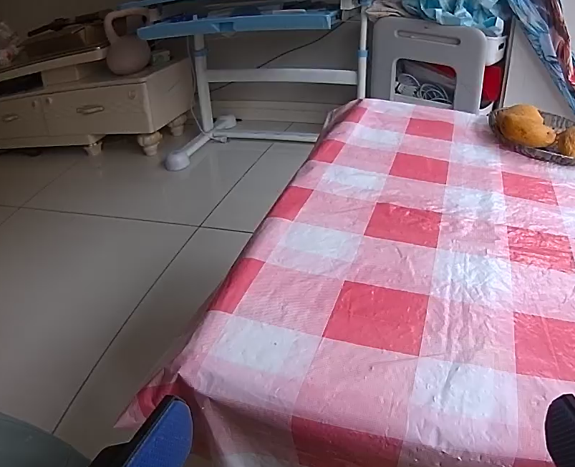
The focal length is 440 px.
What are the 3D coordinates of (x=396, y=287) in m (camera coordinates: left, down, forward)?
(-0.070, 0.034, 0.275)

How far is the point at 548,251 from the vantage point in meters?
0.298

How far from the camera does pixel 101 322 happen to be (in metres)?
0.875

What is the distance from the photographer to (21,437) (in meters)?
0.404

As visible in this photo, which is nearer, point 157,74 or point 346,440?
point 346,440

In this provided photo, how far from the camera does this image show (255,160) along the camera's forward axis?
145.6 centimetres

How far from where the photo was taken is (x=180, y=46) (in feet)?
5.052

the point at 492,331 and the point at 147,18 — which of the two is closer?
the point at 492,331

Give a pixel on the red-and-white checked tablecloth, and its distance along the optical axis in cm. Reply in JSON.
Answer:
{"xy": [513, 277], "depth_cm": 27.6}

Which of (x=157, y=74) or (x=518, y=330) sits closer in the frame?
(x=518, y=330)

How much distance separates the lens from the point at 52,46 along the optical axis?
1502 millimetres

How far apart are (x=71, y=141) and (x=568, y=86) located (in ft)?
5.839

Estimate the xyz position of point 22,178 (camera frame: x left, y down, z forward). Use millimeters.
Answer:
(1097, -246, 1561)

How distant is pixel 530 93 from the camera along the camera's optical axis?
3.752 feet

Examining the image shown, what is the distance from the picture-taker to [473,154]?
0.443m

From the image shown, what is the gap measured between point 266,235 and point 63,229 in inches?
43.15

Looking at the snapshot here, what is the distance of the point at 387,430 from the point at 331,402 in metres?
0.031

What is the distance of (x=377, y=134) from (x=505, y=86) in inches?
36.95
